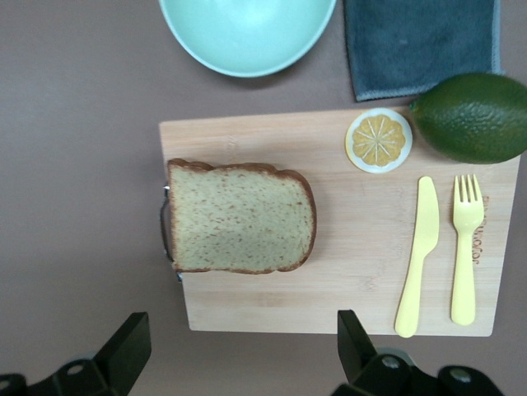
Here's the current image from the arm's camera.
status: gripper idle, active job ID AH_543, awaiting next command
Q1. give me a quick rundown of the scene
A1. A wooden cutting board sits on a grey surface with a slice of bread, a lemon slice, an avocado and a pale yellow knife and fork on or at its edge. A light turquoise bowl and a dark blue cloth are above it. Black gripper fingers show at the bottom of the frame.

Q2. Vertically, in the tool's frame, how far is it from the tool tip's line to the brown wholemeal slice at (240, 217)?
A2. 2.5 cm up.

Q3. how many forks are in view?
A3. just one

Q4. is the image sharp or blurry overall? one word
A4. sharp

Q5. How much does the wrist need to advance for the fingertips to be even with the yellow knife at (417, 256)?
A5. 14.6 cm.

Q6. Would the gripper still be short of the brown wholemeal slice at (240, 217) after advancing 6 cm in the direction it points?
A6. Yes.

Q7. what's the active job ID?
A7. AH_543

